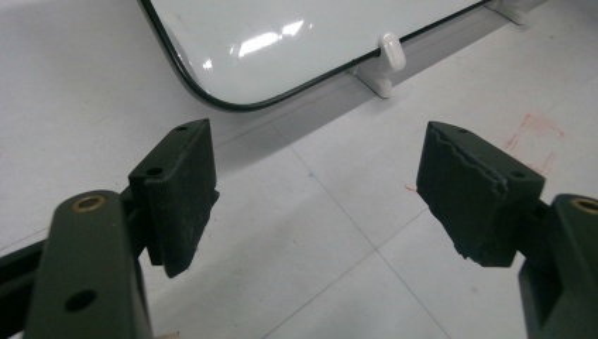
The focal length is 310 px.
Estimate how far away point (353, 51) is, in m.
0.167
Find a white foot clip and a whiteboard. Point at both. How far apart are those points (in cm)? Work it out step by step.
White foot clip: pixel (377, 68), depth ≈ 18.7 cm
Whiteboard: pixel (251, 48), depth ≈ 14.2 cm
Difference across the image ≈ 7.0 cm
Depth difference = 18.7 - 14.2 = 4.5 cm
Distance = sqrt(difference across the image^2 + depth difference^2) = sqrt(7.0^2 + 4.5^2) = 8.3 cm
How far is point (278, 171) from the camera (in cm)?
16.4
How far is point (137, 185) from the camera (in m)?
0.075
